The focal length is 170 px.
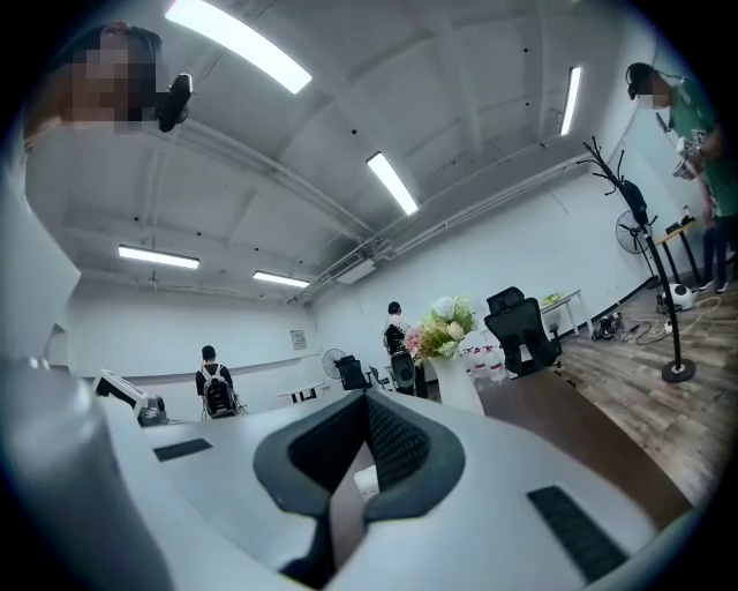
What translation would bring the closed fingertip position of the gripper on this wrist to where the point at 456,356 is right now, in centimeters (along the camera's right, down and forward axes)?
(18.3, 5.7, 21.9)

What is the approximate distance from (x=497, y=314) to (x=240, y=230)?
3.547 meters

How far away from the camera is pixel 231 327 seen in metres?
2.963

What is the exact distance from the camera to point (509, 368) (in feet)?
4.341

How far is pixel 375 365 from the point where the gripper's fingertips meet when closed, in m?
3.870

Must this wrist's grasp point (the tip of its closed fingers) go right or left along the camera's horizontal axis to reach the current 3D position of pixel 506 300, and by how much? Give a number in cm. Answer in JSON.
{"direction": "right", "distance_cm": 114.1}

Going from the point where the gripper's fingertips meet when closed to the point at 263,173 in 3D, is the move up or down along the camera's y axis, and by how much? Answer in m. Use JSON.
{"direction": "up", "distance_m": 1.642}

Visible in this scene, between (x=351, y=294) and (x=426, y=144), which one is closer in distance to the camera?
(x=426, y=144)

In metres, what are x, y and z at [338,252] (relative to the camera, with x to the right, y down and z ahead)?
(-0.693, -1.114, 3.782)

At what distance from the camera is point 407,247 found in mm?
3156

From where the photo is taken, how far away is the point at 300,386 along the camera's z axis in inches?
147.70

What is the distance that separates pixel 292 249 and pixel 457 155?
3530 millimetres

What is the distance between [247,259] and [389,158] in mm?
2911

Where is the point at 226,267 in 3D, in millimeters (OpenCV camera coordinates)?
(-2683, -656, 2713)

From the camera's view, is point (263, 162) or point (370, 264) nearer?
point (263, 162)

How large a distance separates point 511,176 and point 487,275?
82.97 inches

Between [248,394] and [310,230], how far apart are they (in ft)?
10.992

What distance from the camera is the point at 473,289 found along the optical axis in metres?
2.794

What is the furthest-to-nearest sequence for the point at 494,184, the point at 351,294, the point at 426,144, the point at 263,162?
the point at 351,294 → the point at 494,184 → the point at 426,144 → the point at 263,162

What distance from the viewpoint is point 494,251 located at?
2.636 m

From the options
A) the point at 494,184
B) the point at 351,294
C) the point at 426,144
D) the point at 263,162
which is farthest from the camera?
the point at 351,294

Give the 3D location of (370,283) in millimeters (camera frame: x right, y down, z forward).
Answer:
(29, -432, 4011)

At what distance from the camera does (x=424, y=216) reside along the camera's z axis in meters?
3.288

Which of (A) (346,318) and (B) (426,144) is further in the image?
(A) (346,318)

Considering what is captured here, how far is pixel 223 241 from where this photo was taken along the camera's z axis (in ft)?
7.618

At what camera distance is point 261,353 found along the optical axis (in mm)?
3299

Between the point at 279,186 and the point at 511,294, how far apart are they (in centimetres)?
285.2
